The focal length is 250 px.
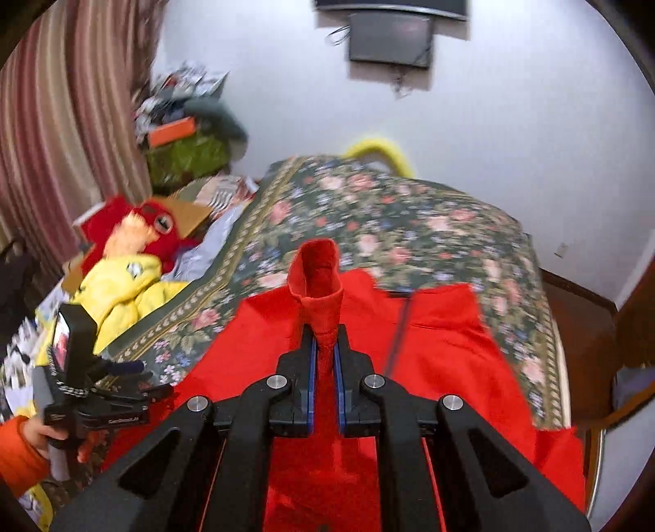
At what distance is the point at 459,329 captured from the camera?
0.953 feet

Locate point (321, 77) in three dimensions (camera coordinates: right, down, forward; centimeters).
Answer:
(0.8, -104.8, 106.8)

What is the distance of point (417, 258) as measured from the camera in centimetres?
45.5

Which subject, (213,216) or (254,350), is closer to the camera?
(254,350)

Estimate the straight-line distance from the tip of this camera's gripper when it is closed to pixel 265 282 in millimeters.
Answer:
341

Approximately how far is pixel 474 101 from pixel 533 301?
3.384 ft

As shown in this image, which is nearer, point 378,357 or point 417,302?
point 378,357

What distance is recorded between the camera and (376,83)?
0.989 meters

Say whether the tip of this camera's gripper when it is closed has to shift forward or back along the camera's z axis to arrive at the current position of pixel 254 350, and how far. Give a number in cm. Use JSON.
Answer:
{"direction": "forward", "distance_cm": 19.7}

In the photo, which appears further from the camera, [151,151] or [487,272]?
[151,151]

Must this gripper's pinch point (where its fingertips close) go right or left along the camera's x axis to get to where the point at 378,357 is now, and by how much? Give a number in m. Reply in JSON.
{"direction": "right", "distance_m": 0.067}

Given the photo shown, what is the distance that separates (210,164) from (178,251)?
1139 mm

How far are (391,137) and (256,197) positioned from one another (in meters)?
0.961

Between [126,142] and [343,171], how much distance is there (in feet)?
5.194

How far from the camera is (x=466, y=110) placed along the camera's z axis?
0.885 meters

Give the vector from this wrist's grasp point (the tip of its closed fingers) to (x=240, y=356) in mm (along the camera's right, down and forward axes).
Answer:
(-110, 80, 190)

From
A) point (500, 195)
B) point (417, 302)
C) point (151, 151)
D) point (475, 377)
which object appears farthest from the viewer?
point (151, 151)

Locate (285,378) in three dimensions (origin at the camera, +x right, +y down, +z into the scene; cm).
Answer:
(-1.2, 3.8, 8.2)

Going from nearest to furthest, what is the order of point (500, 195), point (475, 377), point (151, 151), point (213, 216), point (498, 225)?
point (475, 377), point (498, 225), point (213, 216), point (500, 195), point (151, 151)

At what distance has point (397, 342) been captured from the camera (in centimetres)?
28.5

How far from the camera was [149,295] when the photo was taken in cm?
40.5

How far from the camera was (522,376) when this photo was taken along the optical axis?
0.950 feet

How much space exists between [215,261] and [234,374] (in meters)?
0.286

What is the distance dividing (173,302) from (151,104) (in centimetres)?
169.3

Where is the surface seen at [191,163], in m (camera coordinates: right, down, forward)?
(-0.779, -0.655, 1.290)

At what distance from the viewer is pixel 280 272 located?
0.481 metres

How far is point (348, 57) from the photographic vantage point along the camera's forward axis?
0.880m
